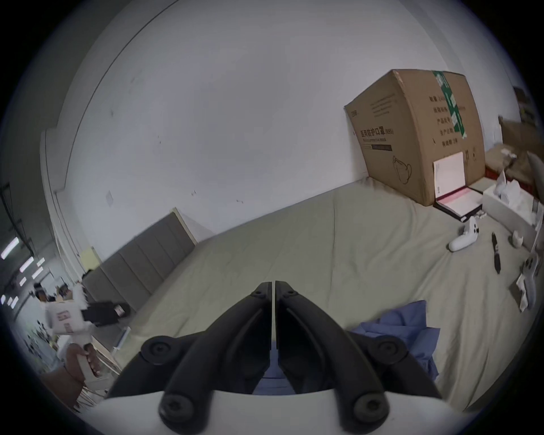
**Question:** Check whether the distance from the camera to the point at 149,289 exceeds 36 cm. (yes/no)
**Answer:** Yes

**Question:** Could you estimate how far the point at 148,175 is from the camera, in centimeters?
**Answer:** 117.5 cm

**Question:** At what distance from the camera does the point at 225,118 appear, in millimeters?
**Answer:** 938 mm

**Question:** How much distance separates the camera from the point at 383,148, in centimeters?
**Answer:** 60.9 cm

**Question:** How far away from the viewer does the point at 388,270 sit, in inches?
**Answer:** 12.2 in

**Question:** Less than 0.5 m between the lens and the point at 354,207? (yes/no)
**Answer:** No

